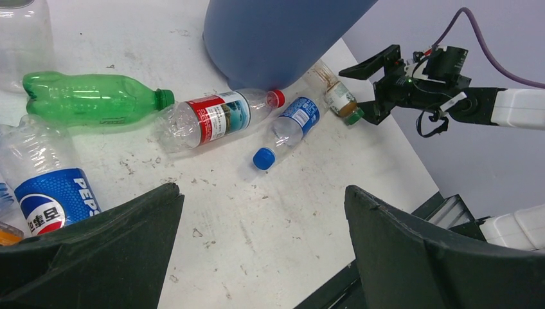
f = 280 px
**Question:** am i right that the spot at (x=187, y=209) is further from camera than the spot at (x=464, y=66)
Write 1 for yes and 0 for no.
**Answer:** 0

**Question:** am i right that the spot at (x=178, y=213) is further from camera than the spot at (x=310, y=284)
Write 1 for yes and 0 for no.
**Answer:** 0

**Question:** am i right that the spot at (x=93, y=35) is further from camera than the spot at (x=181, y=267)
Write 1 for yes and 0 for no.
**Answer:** 1

